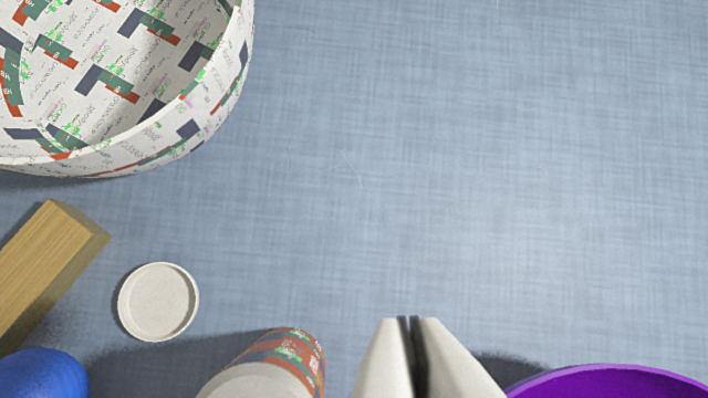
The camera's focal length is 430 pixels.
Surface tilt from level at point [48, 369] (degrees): 63
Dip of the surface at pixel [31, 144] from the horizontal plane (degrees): 71
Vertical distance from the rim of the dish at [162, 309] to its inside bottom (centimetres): 1.0
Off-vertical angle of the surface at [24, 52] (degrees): 24
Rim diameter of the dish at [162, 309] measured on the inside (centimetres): 5.0
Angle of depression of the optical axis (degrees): 79
